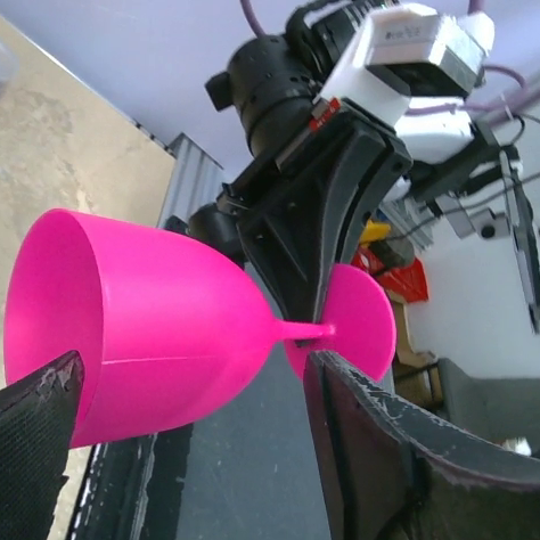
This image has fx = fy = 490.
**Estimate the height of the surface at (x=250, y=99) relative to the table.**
about 32.3cm

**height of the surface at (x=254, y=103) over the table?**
about 32.6cm

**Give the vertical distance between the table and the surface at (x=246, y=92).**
about 32.2cm

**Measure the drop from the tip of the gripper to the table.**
about 34.8cm

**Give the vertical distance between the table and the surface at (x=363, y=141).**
about 38.0cm

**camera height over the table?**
about 45.2cm

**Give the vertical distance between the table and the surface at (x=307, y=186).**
about 34.0cm

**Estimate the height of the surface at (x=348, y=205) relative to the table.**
about 35.3cm

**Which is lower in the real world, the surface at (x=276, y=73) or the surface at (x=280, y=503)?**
the surface at (x=280, y=503)

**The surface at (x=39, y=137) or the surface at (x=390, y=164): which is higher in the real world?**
the surface at (x=390, y=164)

